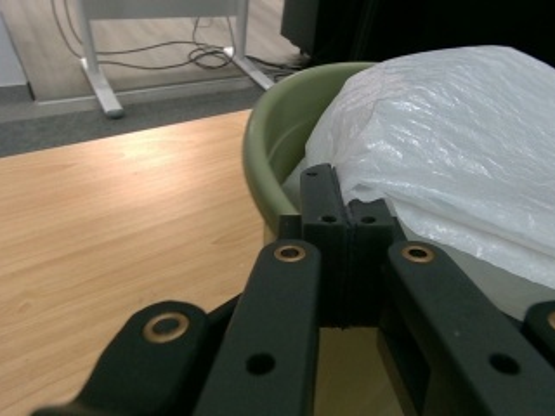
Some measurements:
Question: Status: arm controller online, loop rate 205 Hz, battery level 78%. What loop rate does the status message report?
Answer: The reported loop rate is 205 Hz.

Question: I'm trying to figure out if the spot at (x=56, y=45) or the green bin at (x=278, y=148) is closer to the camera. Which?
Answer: The green bin at (x=278, y=148) sits closer.

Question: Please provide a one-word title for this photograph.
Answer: Gripper

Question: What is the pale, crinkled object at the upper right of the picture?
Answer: It is a sheet or bag of translucent white plastic.

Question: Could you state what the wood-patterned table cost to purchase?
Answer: The photo cannot show its price.

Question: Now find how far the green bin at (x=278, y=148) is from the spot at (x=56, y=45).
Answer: ~86.3 inches

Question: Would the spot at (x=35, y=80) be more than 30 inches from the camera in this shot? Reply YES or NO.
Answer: YES.

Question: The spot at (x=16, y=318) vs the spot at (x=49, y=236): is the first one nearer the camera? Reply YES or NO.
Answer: YES.

